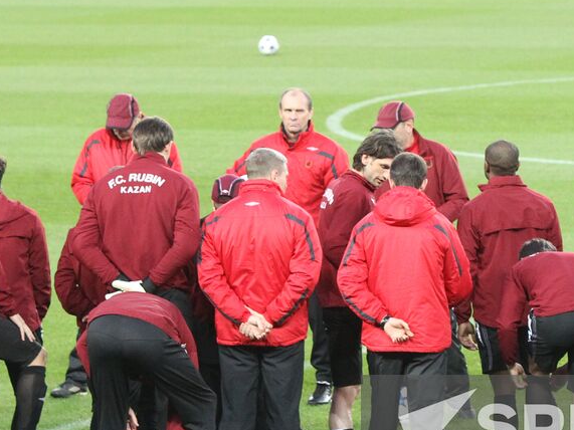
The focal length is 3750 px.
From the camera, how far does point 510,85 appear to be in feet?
168

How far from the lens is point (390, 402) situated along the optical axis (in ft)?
60.4

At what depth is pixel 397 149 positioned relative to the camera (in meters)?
19.9

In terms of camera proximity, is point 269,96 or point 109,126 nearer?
point 109,126

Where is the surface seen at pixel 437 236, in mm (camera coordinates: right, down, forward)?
(714, 102, 17762)

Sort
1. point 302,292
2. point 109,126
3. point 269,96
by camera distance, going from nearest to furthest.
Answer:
point 302,292
point 109,126
point 269,96

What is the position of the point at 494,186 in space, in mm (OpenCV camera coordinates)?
(1086, -150, 19665)

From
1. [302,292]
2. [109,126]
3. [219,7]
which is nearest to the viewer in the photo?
[302,292]

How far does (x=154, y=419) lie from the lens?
18.3m

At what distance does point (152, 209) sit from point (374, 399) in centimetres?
162

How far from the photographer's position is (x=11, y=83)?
5196 centimetres

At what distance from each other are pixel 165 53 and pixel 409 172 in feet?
133

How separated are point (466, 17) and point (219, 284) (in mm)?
51493

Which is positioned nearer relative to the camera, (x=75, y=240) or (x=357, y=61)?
(x=75, y=240)

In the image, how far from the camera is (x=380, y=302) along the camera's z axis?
17810mm

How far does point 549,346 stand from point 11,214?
3.29m

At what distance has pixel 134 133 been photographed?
1943cm

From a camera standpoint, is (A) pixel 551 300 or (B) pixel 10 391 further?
(B) pixel 10 391

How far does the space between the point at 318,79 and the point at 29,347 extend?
1303 inches

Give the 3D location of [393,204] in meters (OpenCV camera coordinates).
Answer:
(0.51, -0.05, 17.79)

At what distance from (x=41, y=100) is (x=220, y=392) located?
30.1 metres

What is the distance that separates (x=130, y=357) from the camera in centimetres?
1705

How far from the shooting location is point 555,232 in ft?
65.3
